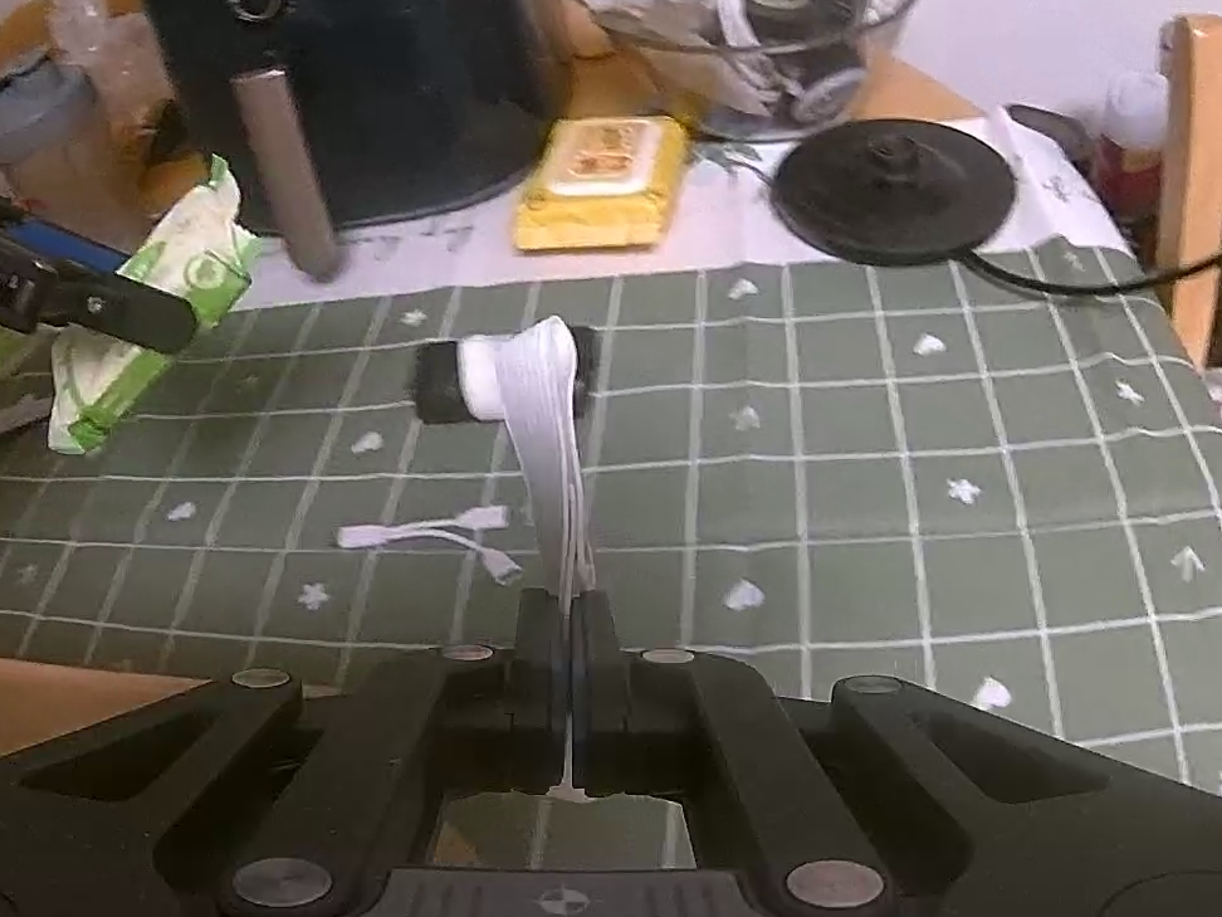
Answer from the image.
**Question:** In a horizontally mirrored copy of this shot, the yellow wipes pack at pixel <607, 181> sits on which side of the black air fryer at pixel <350, 18>, right or left?
Options: left | right
**Answer:** left

**Question:** If the photo were rotated 360 degrees, which side would the black air fryer at pixel <350, 18> end up on, right or left?
Options: right | left
**Answer:** left

**Question:** Reading the image from its top edge downward, does the black air fryer at pixel <350, 18> come after the yellow wipes pack at pixel <607, 181>?
Options: no | yes
**Answer:** no

